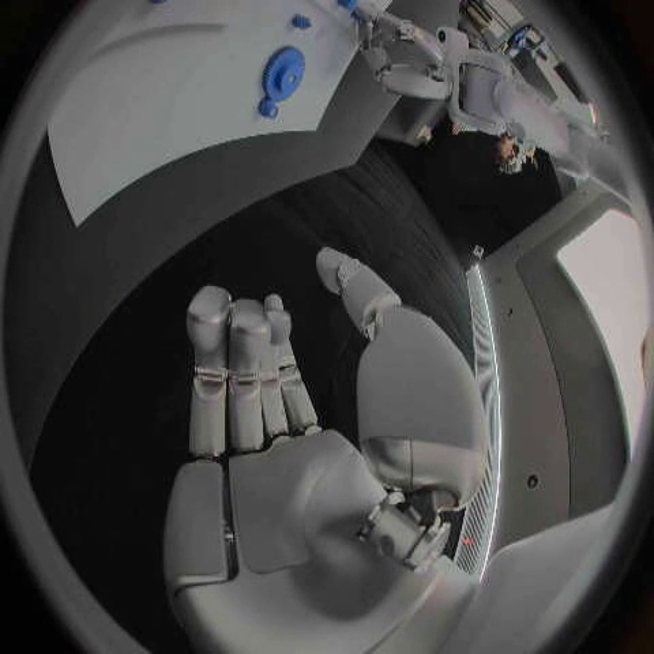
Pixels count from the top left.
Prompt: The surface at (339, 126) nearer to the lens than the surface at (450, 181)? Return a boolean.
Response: True

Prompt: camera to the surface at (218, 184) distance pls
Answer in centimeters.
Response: 22.0cm.

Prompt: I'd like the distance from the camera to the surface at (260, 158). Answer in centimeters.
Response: 25.4cm.

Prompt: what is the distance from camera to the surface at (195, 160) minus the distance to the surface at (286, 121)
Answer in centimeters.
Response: -6.8cm.

